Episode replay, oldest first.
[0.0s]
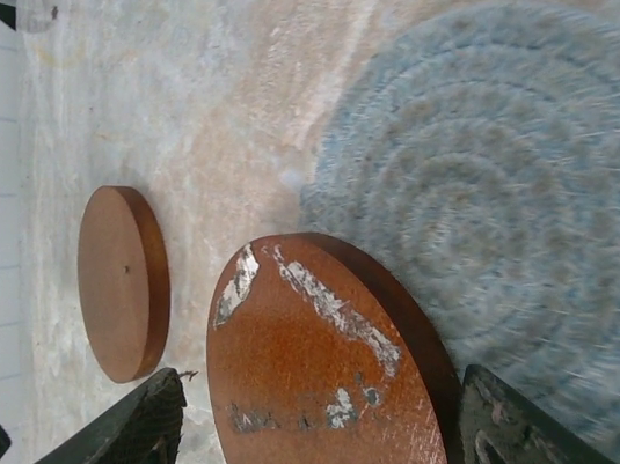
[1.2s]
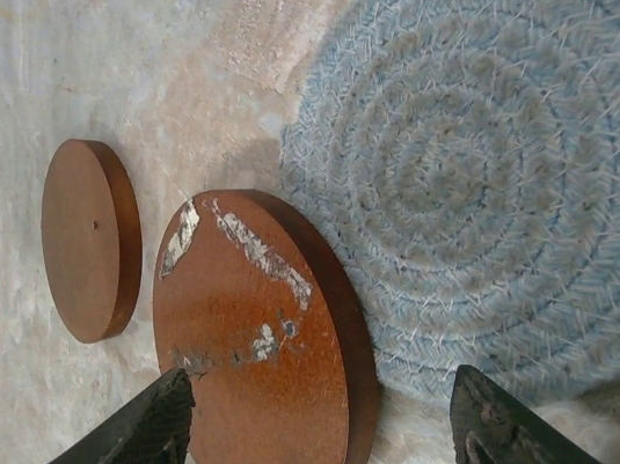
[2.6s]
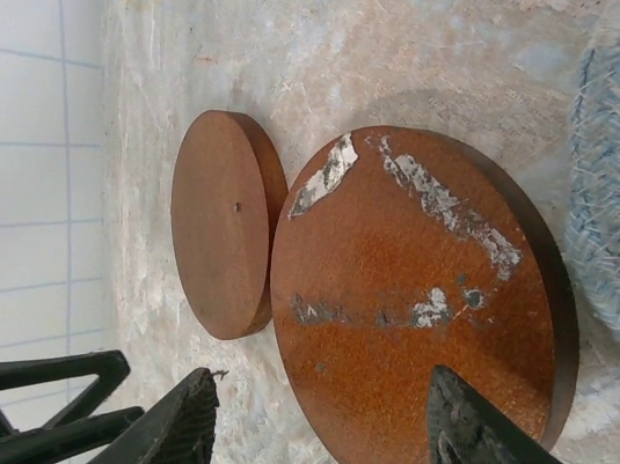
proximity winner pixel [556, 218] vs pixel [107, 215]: pixel [556, 218]
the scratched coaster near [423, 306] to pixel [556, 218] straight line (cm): 4
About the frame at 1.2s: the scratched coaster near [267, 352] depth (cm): 13
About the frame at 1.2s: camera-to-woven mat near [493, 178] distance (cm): 10
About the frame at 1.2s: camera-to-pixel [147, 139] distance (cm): 21
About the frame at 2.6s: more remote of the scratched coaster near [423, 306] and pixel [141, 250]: pixel [141, 250]
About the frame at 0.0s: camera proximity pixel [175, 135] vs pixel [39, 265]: pixel [175, 135]
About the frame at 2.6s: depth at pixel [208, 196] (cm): 22
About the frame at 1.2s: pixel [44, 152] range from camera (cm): 30
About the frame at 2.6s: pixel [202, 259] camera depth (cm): 23
